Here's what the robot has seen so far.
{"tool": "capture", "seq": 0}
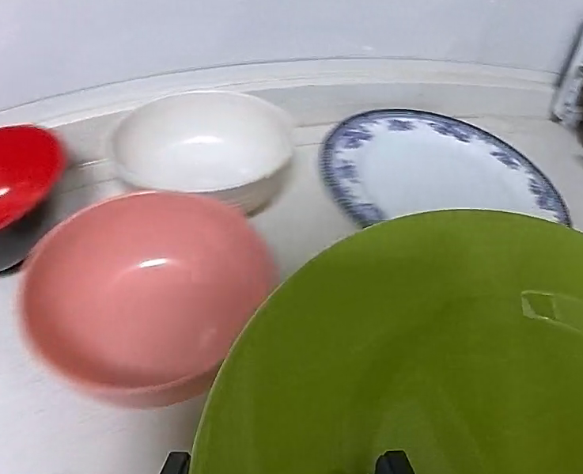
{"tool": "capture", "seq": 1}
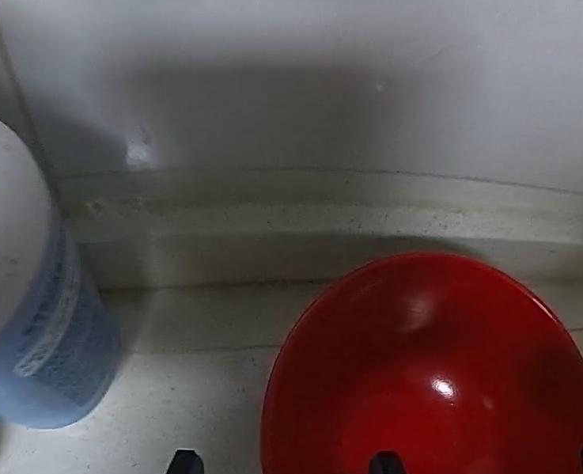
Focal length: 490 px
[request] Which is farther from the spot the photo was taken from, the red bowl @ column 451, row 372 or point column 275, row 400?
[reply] The red bowl @ column 451, row 372
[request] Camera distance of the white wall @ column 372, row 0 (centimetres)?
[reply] 10.6 centimeters
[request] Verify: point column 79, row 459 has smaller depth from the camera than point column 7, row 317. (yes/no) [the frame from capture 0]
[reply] Yes
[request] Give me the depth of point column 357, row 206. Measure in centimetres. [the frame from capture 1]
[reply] 18.4 centimeters
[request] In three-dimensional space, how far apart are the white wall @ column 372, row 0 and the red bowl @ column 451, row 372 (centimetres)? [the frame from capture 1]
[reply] 13.5 centimeters
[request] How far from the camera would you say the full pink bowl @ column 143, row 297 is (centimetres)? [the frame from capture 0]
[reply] 26.4 centimeters
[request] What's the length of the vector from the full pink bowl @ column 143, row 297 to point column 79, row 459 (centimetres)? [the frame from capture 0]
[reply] 9.6 centimeters
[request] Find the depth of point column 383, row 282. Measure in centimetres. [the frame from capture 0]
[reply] 14.4 centimeters
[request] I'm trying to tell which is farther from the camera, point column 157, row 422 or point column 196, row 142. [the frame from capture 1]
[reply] Point column 157, row 422
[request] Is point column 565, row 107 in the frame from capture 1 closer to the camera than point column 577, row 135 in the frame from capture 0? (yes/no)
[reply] Yes
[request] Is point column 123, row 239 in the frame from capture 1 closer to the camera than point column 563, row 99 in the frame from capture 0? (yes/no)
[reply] Yes
